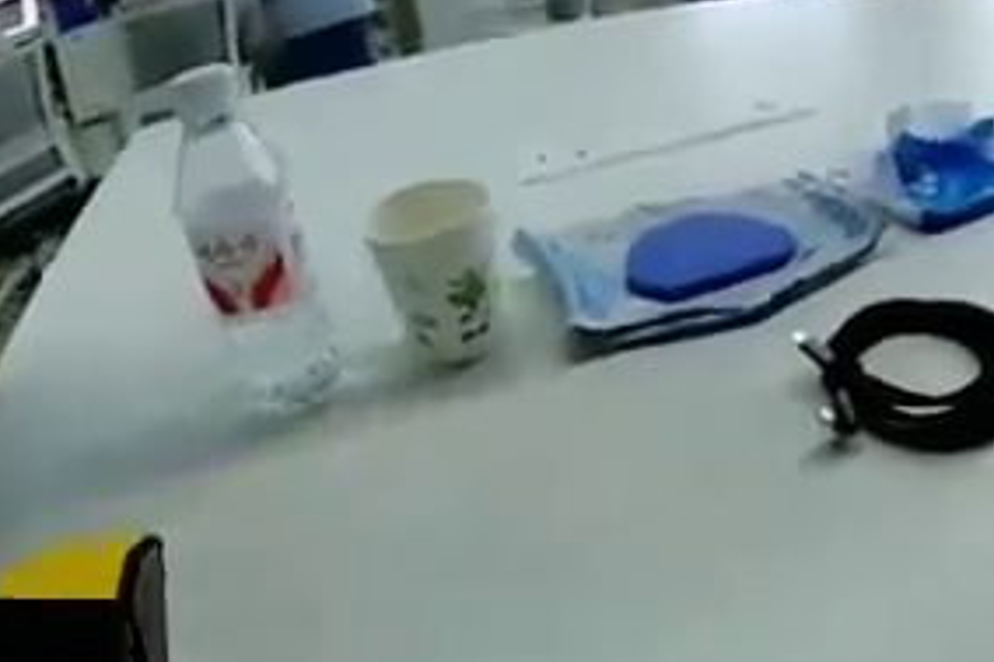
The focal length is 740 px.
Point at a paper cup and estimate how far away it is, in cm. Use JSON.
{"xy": [432, 239], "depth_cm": 34.5}
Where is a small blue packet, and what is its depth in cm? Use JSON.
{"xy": [946, 169], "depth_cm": 49.2}
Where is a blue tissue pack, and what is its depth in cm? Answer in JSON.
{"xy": [712, 260], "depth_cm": 42.9}
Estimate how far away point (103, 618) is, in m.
0.074
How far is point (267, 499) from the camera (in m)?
0.306
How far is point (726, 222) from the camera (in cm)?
47.1
